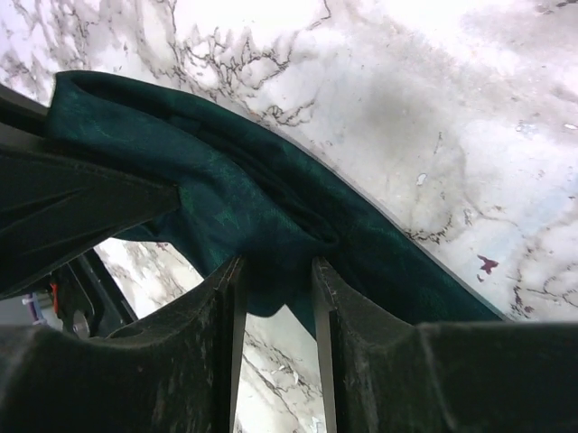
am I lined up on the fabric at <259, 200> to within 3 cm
Yes
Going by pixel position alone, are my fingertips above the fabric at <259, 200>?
No
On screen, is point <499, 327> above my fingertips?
No
